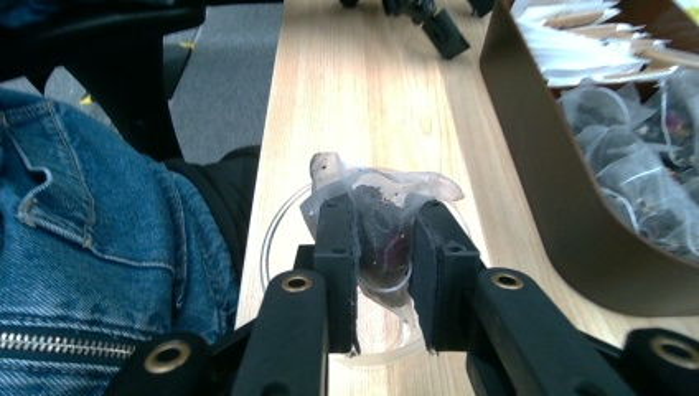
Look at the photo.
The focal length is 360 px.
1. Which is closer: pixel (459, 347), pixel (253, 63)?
pixel (459, 347)
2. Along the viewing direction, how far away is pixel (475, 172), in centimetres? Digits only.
24.8
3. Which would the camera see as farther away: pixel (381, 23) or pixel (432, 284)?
pixel (381, 23)
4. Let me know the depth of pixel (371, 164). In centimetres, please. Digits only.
25.8
